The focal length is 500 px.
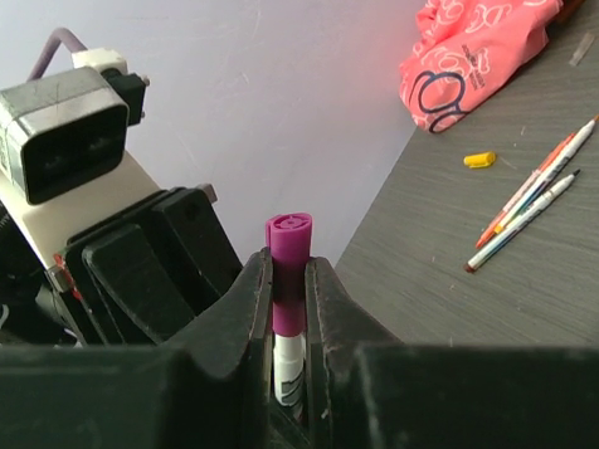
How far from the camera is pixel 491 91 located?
0.60 meters

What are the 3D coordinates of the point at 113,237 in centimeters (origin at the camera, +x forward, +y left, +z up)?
(18.6, 7.0, -0.5)

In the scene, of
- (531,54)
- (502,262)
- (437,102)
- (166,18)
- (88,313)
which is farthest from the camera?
(166,18)

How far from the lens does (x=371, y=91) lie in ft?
2.59

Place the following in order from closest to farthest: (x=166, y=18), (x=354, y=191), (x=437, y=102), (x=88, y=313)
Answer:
(x=88, y=313) → (x=437, y=102) → (x=166, y=18) → (x=354, y=191)

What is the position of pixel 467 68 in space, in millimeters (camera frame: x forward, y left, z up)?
(599, -206, 192)

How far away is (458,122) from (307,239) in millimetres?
570

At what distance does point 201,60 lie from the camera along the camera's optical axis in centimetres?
71.4

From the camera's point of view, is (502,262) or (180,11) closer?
(502,262)

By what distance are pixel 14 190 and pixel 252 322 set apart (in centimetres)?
14.4

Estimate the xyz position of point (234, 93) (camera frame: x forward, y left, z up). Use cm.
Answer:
(73.5, 9.7, 19.7)

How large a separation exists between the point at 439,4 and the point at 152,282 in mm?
674

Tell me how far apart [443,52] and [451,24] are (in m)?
0.05

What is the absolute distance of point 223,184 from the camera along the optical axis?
755mm

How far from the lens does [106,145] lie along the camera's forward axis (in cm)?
19.2

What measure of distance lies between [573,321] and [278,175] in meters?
0.50

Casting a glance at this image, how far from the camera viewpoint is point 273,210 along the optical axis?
2.568 ft

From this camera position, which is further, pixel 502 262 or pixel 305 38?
pixel 305 38

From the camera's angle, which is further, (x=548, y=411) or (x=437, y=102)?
(x=437, y=102)

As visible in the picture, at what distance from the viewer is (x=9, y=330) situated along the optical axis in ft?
0.92

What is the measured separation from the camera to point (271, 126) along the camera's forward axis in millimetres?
758

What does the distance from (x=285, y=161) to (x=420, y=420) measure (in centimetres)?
75.1

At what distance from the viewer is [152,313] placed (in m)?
0.18
